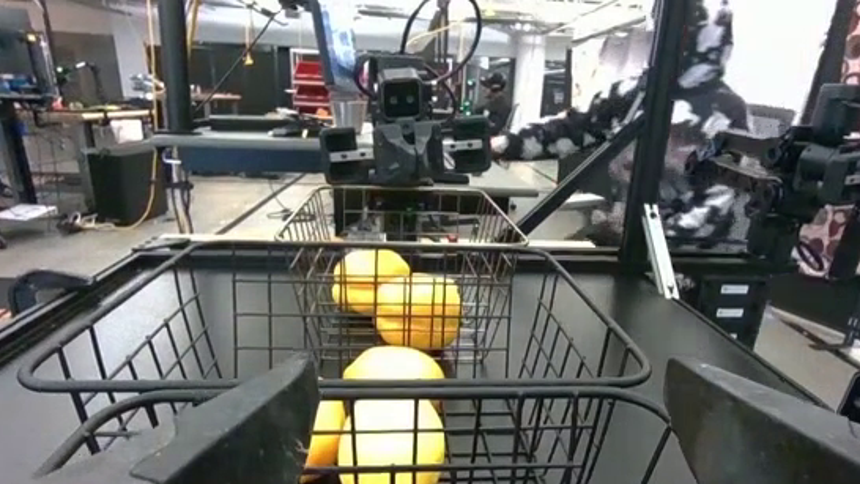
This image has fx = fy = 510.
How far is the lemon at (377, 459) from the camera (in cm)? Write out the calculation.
Actual size ~ 6.2 cm
Endpoints: (339, 459), (443, 459)
Size in the image = 443 - 339 = 104 px
Distance = focal length * actual size / size in the image = 510 * 6.2 / 104 = 30.4 cm
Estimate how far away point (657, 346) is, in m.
0.550
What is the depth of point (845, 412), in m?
0.417
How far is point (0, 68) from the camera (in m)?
3.417
